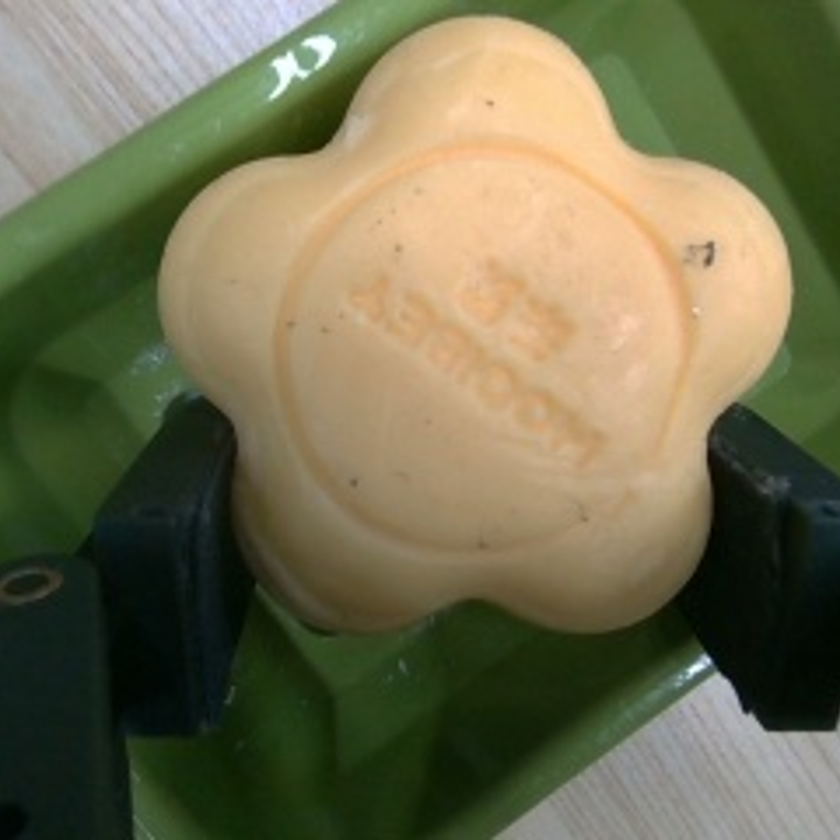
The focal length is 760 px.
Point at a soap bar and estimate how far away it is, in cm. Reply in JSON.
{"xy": [477, 292], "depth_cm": 6.3}
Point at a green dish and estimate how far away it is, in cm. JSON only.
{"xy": [400, 736], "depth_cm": 11.1}
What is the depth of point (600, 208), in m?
0.064
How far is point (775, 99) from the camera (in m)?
0.093
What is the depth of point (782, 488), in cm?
7.3
